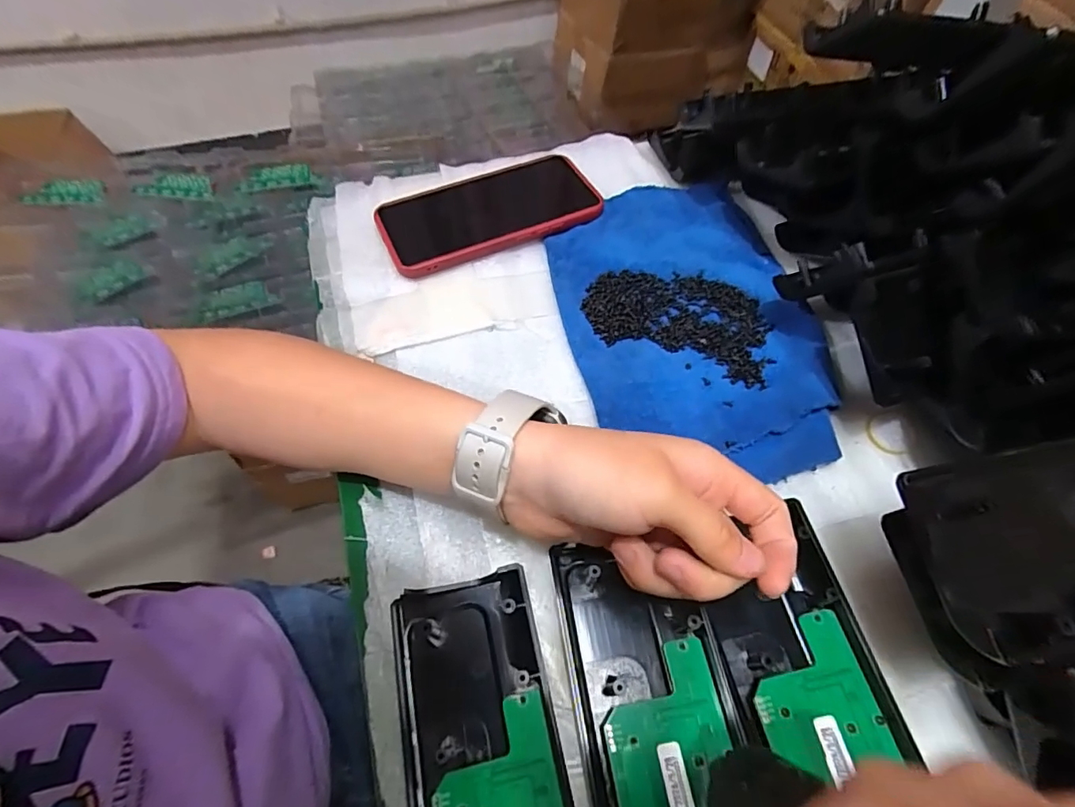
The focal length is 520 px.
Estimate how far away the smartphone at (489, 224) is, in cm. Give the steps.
Opposite edges: (384, 246), (588, 181)
Actual size across the view: about 16.5 cm
Apparent size = sqrt((588 - 384)^2 + (246 - 181)^2) = 214 px
Distance from the camera = focal length * actual size / apparent size = 520 * 16.5 / 214 = 40.1 cm
